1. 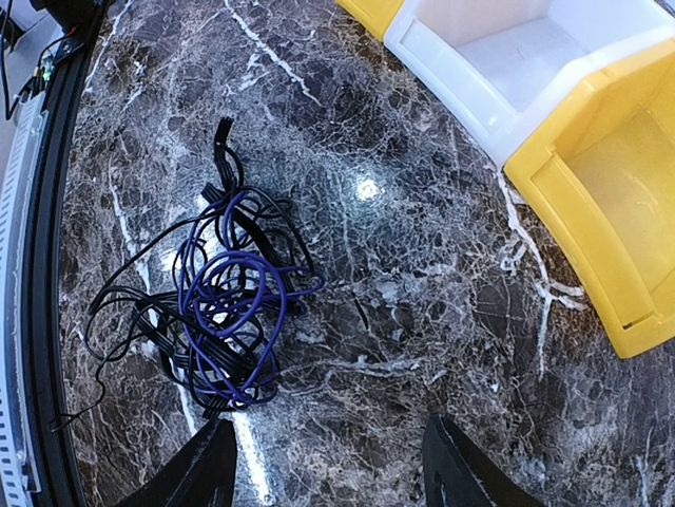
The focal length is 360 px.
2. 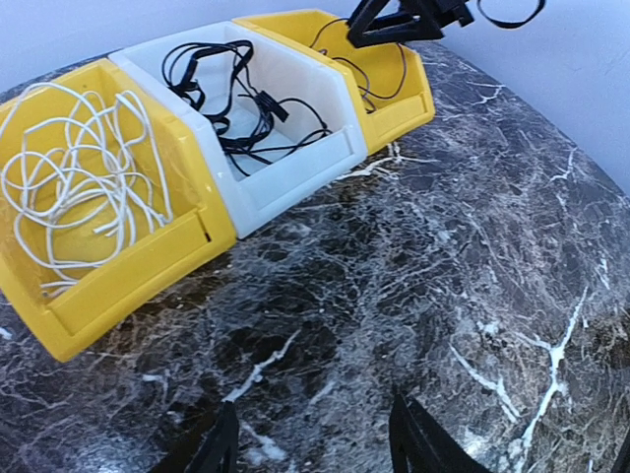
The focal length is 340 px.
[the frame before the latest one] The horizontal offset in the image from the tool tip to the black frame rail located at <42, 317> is 236 mm to the left.
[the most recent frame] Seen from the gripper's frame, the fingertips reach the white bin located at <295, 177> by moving 10 mm to the left, 37 mm up and 142 mm forward.
